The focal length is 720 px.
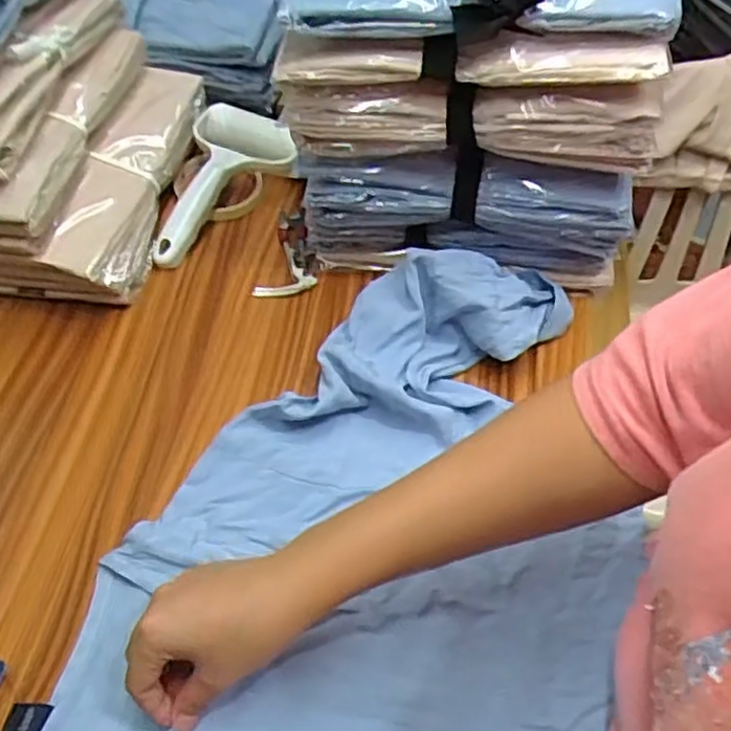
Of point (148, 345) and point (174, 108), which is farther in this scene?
point (174, 108)

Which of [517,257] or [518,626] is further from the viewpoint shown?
[517,257]

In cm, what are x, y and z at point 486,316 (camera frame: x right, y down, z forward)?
(9.1, -3.7, 54.1)

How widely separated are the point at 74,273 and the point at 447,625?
1.248 feet

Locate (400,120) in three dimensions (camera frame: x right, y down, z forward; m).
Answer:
(0.025, -0.172, 0.503)

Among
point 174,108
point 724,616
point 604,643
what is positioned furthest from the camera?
point 174,108

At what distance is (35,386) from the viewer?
1.893 ft

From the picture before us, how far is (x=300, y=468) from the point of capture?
514 mm

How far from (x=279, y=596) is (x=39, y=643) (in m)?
0.185

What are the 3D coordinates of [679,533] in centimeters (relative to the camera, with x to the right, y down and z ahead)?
(10.6, 5.7, 24.2)

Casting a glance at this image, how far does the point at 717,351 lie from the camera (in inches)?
11.96

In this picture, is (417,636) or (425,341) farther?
(425,341)

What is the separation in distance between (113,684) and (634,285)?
3.470 ft

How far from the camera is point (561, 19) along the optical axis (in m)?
0.452

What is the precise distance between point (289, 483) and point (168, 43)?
1.517 feet

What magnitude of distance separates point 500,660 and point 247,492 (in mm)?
201

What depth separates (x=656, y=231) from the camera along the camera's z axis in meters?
1.136

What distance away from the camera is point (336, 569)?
37.5 cm

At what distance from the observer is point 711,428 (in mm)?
309

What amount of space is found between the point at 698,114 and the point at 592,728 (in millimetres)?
859

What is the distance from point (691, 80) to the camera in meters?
0.964

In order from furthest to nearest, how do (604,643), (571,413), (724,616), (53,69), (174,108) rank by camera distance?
(174,108)
(53,69)
(604,643)
(571,413)
(724,616)

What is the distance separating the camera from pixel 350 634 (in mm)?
449
